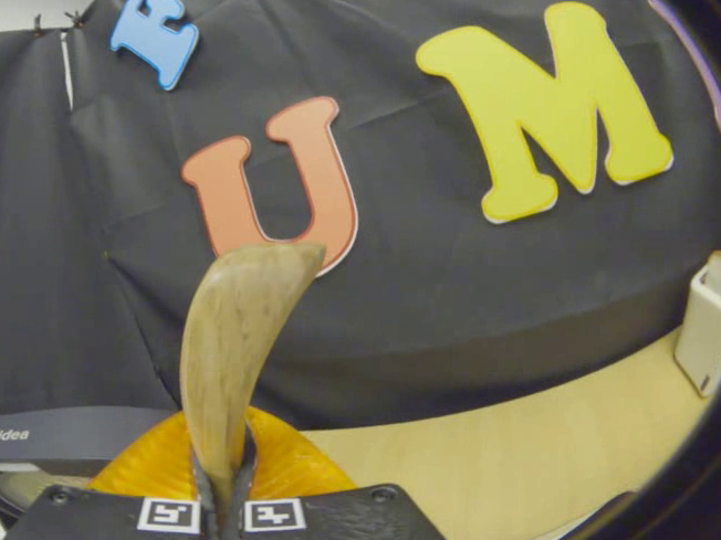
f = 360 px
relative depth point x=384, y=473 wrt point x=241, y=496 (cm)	43
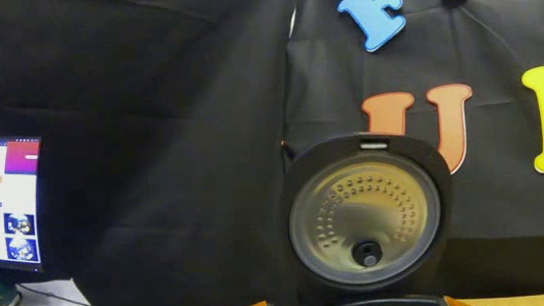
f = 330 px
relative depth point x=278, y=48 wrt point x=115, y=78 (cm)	34
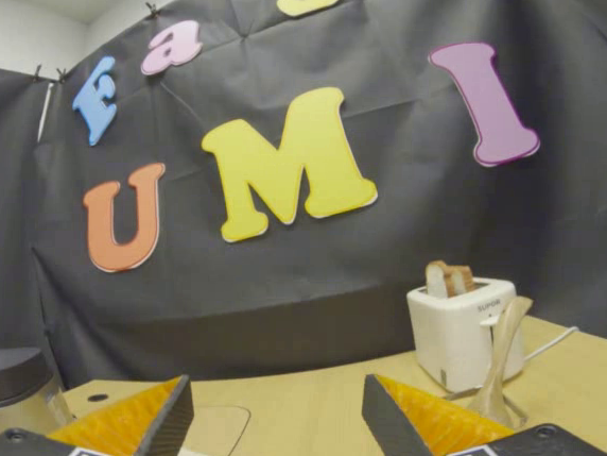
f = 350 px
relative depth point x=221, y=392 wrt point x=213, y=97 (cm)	-18
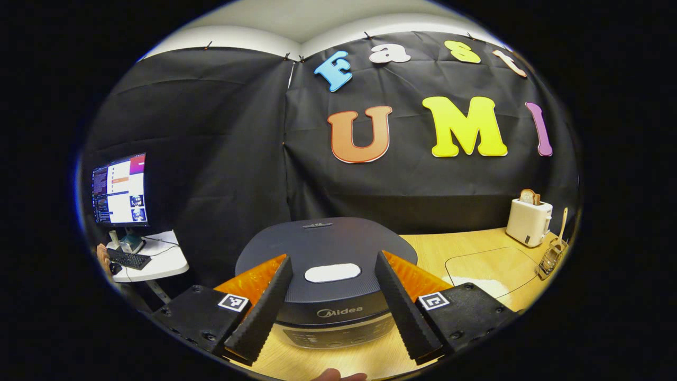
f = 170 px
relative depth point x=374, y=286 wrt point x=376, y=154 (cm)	-53
